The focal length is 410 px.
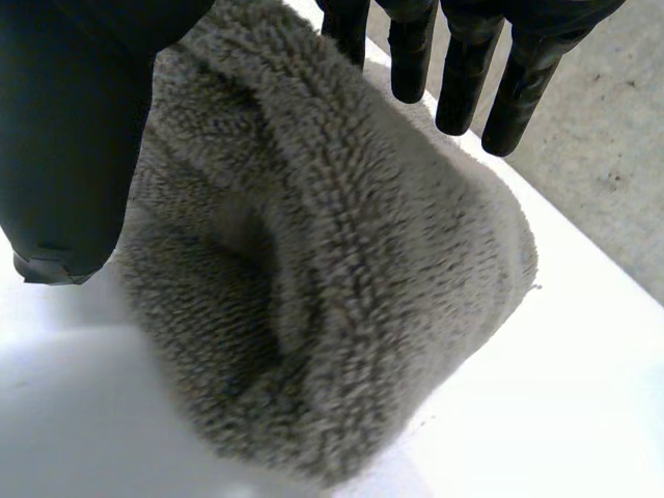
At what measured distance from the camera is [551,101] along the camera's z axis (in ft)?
1.86

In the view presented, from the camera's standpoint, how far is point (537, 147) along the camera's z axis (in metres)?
0.58

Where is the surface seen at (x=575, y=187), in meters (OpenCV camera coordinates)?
(0.342, -0.081, 0.562)

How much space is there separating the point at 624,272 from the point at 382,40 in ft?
1.73

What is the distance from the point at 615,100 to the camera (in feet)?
1.71

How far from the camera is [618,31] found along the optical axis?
1.671ft

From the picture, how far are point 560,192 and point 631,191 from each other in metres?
0.08

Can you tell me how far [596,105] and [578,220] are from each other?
153mm

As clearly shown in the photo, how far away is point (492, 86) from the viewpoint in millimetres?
613

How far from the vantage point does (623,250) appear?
1.760 ft

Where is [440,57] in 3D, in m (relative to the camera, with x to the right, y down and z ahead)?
(0.180, -0.302, 0.653)

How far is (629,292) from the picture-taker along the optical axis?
46.7 centimetres

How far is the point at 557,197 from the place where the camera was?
1.896ft

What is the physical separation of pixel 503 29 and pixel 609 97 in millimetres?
179

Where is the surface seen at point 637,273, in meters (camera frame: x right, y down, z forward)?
(0.405, 0.036, 0.530)

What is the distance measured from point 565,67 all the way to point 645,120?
12.2cm

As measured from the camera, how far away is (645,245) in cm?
52.0
